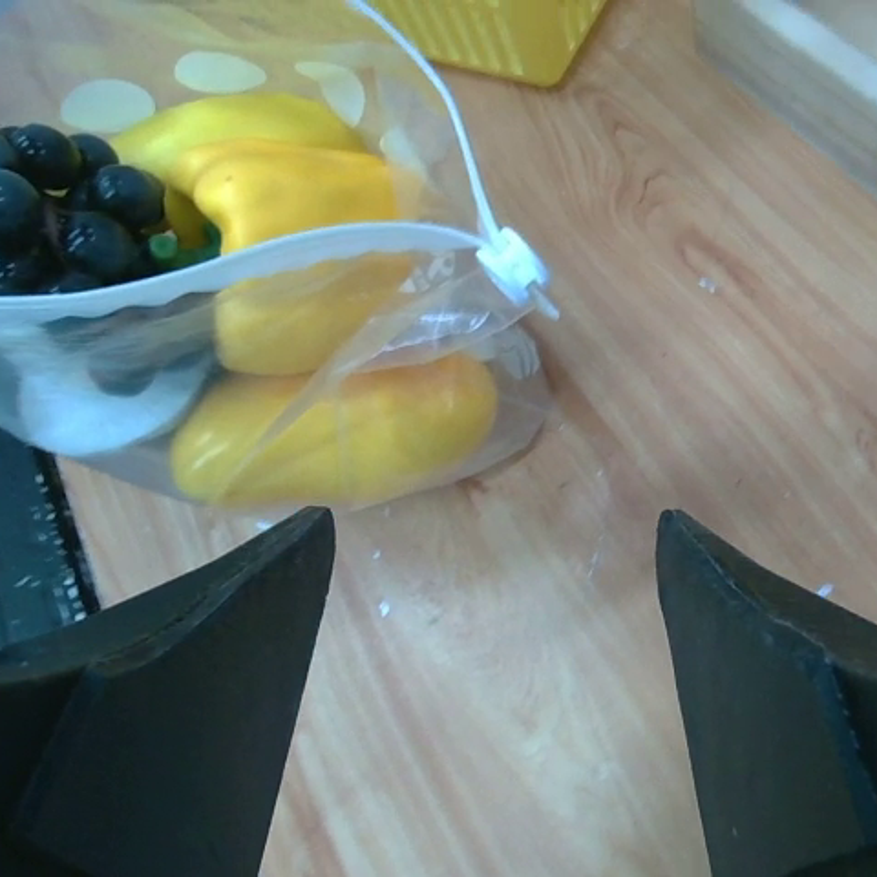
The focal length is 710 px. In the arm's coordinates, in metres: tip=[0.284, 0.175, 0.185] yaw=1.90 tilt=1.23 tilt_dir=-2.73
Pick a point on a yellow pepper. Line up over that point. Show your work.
Yellow pepper: at (388, 430)
Spot straight below the gripper: (598, 614)
Offset right in the picture ≈ -0.055 m
Offset up in the picture ≈ 0.050 m
Picture right, in the arm's axes = (cos(yaw), sin(yaw)) = (cos(1.90), sin(1.90)) = (-0.323, 0.946)
Picture up, in the arm's axes = (-sin(yaw), cos(yaw)) = (-0.946, -0.323)
Move = offset right × picture right + offset up × picture up = -0.055 × (-0.323, 0.946) + 0.050 × (-0.946, -0.323) = (-0.030, -0.068) m
Target = tip + move = (0.284, 0.175) + (-0.030, -0.068) = (0.254, 0.107) m
Length of the move = √((-0.030)² + (-0.068)²) = 0.074 m
Lined up to begin with (within 0.02 m)? 0.074 ≥ 0.02, so no
